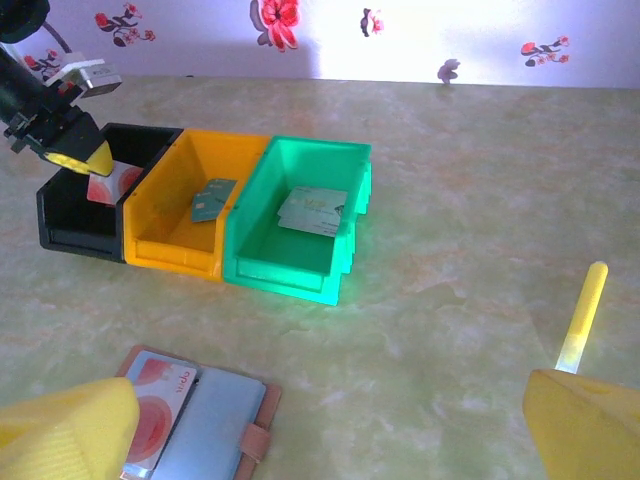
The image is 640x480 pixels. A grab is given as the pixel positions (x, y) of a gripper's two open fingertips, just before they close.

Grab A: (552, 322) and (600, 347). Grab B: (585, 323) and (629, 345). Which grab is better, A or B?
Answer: A

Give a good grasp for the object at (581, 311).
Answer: [[562, 305], [604, 323]]

